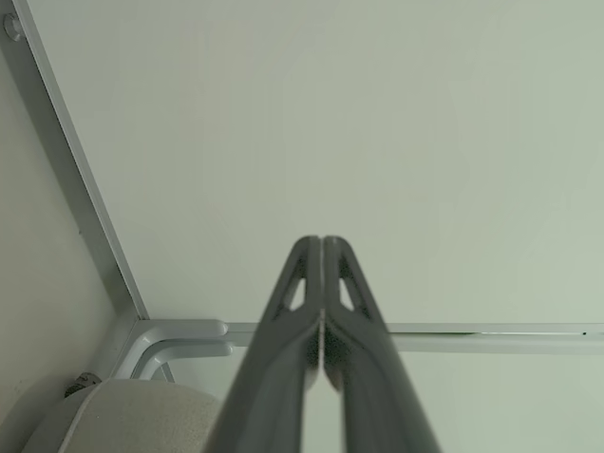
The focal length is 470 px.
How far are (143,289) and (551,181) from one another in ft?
2.365

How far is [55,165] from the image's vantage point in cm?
76.7

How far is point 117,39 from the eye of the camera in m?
0.606

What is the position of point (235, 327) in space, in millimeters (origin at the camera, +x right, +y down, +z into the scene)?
(-129, 200, 929)

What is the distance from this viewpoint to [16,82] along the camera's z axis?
67.8 centimetres

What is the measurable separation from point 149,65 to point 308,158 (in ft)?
0.826

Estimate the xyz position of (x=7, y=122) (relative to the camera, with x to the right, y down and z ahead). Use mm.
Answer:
(-420, -149, 659)

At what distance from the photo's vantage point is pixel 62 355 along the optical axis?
0.779 m

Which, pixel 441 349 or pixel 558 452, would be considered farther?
pixel 558 452

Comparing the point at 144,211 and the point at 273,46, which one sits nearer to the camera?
the point at 273,46

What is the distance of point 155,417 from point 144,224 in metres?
0.313

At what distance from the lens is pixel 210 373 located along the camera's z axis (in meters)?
1.028

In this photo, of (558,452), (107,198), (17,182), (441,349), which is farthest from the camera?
(558,452)

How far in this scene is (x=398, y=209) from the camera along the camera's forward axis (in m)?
0.724

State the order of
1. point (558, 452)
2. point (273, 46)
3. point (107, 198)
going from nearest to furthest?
1. point (273, 46)
2. point (107, 198)
3. point (558, 452)

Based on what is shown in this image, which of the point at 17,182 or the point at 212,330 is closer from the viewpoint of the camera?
the point at 17,182

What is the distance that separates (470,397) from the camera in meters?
0.977

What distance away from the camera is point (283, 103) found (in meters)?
0.639

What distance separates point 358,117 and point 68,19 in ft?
1.313

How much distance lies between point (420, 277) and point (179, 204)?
428 mm

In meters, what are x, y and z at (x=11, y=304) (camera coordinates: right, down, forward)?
(-0.419, 0.112, 0.670)

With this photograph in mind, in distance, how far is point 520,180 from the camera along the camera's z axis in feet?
2.202

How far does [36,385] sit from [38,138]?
38.5 cm
